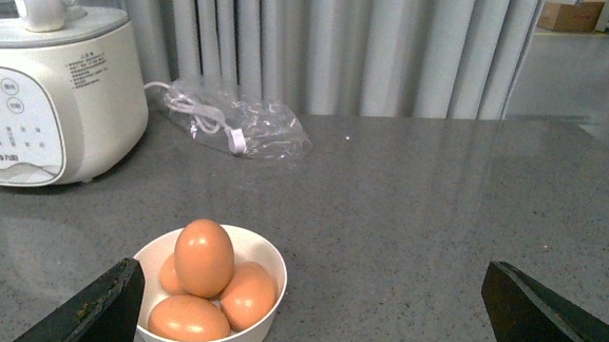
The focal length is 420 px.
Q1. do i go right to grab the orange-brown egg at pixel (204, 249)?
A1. No

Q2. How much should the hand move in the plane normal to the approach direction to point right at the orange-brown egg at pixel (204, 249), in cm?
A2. 5.4 to the left, 11.6 down

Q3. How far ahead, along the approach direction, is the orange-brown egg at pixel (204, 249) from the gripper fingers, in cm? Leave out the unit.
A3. 14.8

